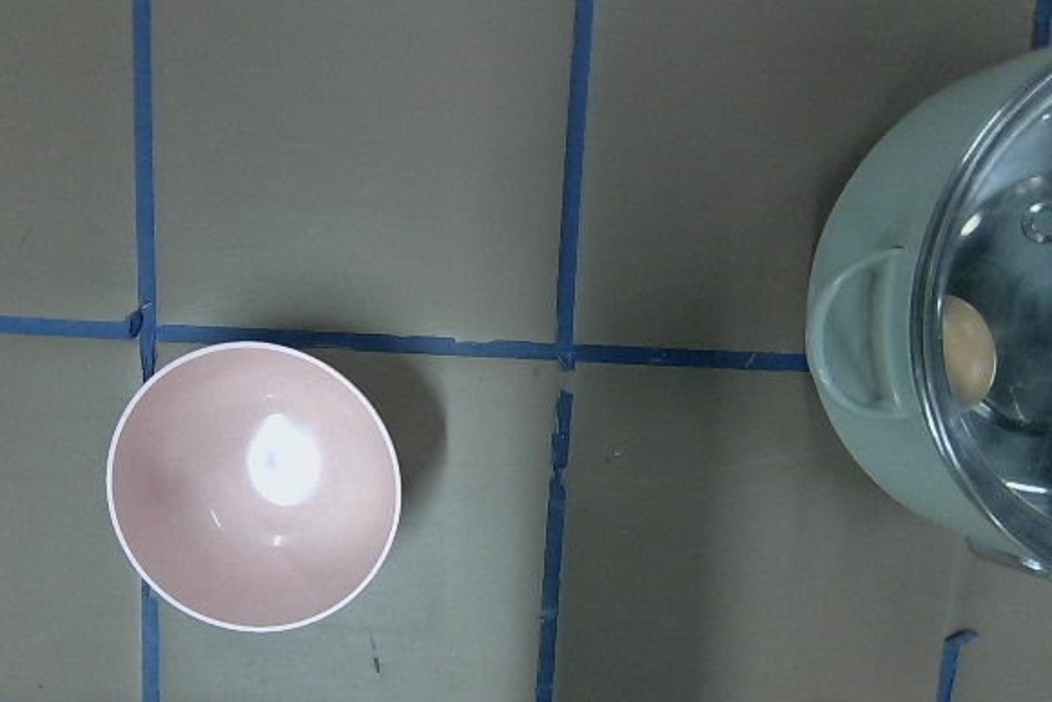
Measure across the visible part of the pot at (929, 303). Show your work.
Physical size ≈ 19.9 cm
Edges: (928, 100), (928, 517)
Apparent size = 517 - 100 = 417 px
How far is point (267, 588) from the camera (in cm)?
45.9
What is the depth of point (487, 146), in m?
0.46
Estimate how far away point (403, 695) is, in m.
0.51
